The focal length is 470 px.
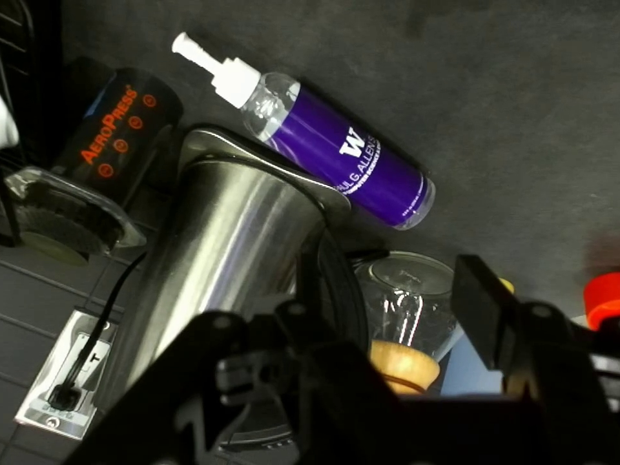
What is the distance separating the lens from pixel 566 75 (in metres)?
0.267

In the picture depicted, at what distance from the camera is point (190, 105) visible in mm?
396

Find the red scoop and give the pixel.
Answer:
(617, 294)

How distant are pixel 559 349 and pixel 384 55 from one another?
0.233m

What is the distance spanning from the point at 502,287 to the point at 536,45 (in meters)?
0.177

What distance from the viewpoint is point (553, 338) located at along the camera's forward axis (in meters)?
0.111

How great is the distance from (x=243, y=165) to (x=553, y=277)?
30.7 centimetres

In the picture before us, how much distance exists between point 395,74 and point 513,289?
0.958 ft

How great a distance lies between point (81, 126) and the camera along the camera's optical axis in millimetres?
354

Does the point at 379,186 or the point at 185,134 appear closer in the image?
the point at 379,186

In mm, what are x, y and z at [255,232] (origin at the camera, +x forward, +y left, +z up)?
(398, 46, 0)

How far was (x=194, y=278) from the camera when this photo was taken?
0.382 m

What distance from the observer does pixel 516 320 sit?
12.3 cm

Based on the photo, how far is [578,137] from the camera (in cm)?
30.1

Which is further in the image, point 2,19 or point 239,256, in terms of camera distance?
point 239,256

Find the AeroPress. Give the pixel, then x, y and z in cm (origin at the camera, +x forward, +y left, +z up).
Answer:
(108, 122), at (35.2, 15.0, 8.2)

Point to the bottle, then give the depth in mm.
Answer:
(352,154), 318 mm

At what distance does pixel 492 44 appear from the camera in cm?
26.3

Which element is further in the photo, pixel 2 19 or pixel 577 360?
pixel 2 19

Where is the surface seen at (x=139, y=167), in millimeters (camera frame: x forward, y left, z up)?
(359, 129, 49)
